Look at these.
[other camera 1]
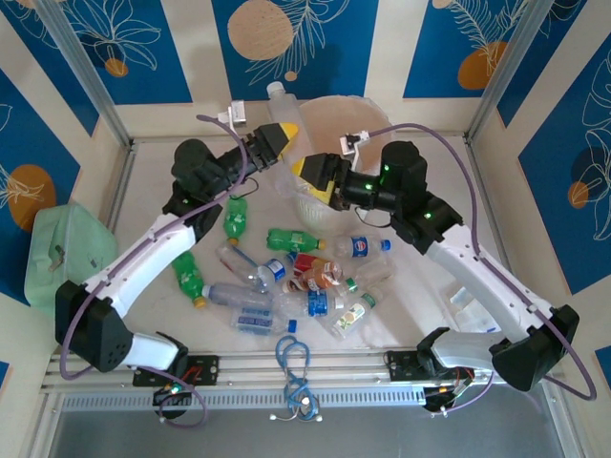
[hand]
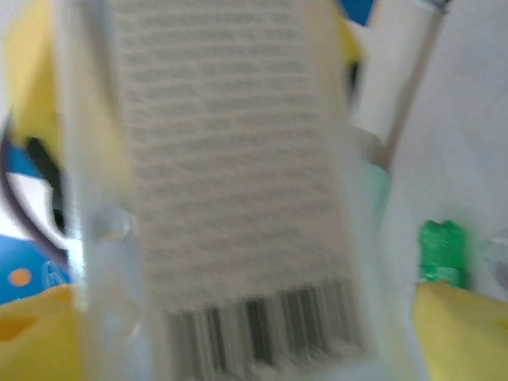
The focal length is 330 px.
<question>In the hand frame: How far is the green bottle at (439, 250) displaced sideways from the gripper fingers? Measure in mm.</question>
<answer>My estimate is 244 mm to the right.</answer>
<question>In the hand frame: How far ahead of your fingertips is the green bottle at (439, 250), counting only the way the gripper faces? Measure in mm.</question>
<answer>Around 299 mm to go.</answer>
